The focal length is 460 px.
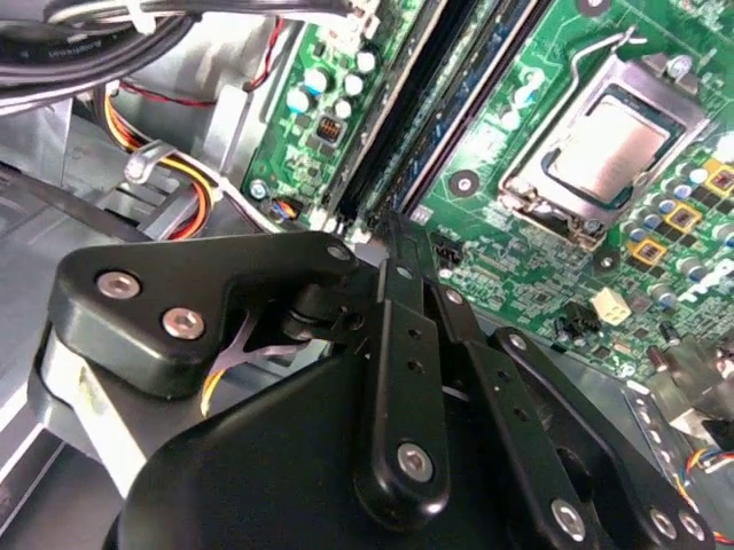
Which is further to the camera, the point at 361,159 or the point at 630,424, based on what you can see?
the point at 630,424

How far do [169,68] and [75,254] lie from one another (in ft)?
0.446

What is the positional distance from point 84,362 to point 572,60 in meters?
0.166

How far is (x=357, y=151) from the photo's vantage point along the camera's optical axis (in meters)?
0.166

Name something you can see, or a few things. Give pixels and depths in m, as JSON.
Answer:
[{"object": "dark ram strips", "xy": [444, 108], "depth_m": 0.167}, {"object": "processor socket", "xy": [598, 149], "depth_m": 0.168}]

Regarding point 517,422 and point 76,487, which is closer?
point 517,422

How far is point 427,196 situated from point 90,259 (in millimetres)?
138

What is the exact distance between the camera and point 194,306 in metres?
0.080

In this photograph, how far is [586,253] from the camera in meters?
0.200

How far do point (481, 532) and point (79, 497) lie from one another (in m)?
0.172

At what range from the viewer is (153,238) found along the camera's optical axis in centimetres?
14.9

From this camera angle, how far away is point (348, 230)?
0.189 m

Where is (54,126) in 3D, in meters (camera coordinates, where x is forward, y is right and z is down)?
(0.139, -0.096, -0.045)

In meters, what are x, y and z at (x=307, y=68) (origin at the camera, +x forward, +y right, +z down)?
(0.162, -0.021, -0.073)

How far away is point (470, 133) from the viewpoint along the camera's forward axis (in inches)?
6.87

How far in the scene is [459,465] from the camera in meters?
0.078

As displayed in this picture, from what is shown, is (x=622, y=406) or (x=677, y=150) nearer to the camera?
(x=677, y=150)

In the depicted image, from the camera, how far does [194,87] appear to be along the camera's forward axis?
0.610 ft
